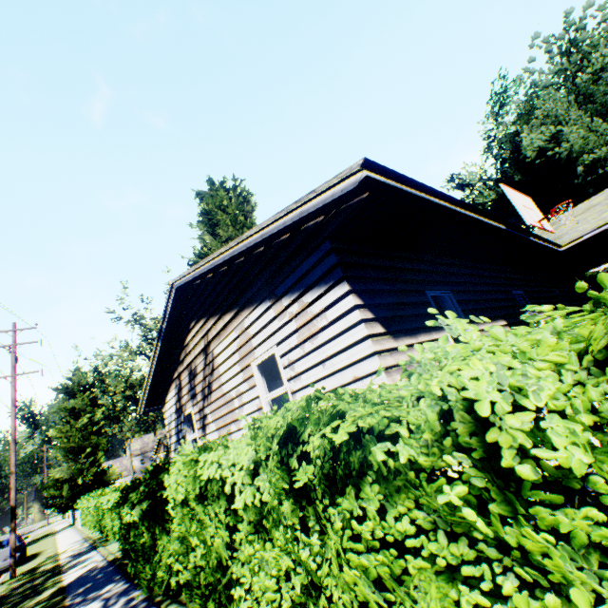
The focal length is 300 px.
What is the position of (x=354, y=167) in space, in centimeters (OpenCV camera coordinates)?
(57, -153, 341)

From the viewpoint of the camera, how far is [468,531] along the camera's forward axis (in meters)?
1.50

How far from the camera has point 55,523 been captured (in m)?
44.4

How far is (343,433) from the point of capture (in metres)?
1.77

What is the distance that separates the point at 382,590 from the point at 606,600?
6.28 ft

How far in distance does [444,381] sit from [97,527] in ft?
74.7

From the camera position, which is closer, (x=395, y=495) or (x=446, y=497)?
(x=446, y=497)

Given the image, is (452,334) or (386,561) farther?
(386,561)

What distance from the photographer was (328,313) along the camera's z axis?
4652 mm

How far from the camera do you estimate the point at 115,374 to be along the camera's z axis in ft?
178

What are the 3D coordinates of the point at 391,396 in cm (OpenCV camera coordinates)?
(61, 64, 211)

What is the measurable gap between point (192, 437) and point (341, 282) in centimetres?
772

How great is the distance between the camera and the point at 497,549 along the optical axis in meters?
1.60

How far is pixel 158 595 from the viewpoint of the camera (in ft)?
17.3

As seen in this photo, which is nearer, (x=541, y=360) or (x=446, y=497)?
(x=541, y=360)

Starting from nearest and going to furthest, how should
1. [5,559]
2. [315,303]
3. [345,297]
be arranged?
[345,297], [315,303], [5,559]

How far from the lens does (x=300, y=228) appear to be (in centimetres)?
509

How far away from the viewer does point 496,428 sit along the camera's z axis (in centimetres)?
124

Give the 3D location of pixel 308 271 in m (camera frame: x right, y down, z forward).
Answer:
(0.07, -0.54, 4.98)

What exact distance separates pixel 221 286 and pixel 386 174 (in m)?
4.95

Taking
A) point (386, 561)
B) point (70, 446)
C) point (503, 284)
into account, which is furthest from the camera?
point (70, 446)

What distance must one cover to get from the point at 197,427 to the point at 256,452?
6.95 metres

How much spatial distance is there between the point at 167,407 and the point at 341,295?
31.1 ft
